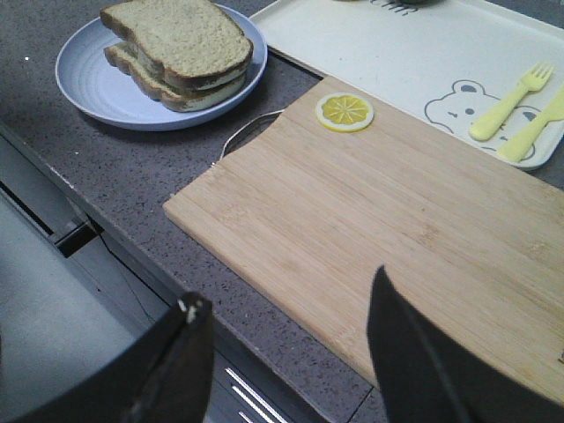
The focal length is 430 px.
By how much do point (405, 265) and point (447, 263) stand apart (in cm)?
3.2

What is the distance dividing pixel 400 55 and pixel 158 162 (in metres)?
0.314

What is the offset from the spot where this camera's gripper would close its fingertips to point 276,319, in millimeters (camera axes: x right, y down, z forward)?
(-5, 56, 206)

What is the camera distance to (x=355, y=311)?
31.1cm

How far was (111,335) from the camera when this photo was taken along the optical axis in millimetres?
1151

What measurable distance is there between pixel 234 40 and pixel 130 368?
16.95 inches

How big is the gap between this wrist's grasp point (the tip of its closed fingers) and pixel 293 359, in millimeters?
205

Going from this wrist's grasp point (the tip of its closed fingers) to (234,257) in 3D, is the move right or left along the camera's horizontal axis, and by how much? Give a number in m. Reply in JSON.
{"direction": "left", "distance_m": 0.038}

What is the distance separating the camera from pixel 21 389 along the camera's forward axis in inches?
42.19

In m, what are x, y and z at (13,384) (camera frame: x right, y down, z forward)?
(-0.657, 0.453, 1.080)

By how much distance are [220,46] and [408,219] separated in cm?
25.8

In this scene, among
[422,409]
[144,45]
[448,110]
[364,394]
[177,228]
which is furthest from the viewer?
[448,110]

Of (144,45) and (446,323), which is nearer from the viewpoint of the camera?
(446,323)

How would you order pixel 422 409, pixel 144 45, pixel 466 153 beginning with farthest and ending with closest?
pixel 144 45
pixel 466 153
pixel 422 409

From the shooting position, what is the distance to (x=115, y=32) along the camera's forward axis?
0.458 meters

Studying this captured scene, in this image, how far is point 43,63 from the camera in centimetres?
51.4

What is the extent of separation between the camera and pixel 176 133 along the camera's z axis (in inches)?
17.49

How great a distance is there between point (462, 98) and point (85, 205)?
1.320 feet

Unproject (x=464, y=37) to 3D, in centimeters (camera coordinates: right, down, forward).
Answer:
(23.2, -20.5, 54.9)

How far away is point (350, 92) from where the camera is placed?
18.01 inches

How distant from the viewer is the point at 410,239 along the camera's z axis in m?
0.349

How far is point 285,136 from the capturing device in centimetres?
41.9

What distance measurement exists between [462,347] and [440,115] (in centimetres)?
41.8

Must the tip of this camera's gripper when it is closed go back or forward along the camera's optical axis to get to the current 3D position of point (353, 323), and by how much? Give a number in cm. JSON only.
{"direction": "forward", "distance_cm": 19.0}

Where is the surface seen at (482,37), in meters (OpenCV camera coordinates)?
(0.255, -0.205, 0.549)

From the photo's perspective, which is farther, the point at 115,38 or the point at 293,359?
the point at 115,38
